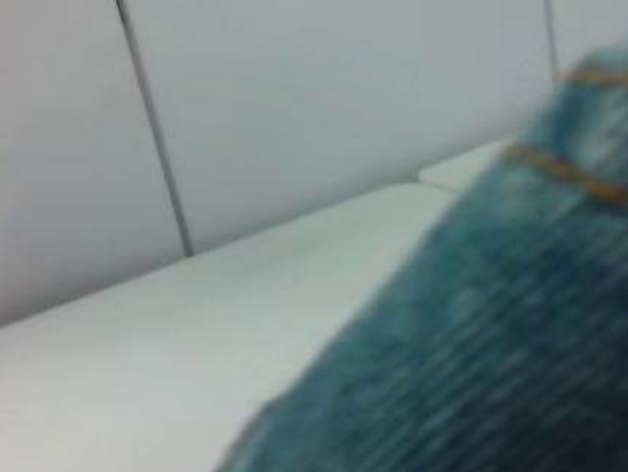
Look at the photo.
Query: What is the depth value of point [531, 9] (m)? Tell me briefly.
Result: The depth of point [531, 9] is 0.767 m.
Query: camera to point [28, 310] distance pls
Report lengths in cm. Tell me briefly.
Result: The camera sees point [28, 310] at a depth of 61.6 cm.
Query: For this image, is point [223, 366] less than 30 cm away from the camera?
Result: no
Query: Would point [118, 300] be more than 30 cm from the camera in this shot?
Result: yes
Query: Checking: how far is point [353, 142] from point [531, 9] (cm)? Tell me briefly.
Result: From point [353, 142] to point [531, 9] it is 20.6 cm.
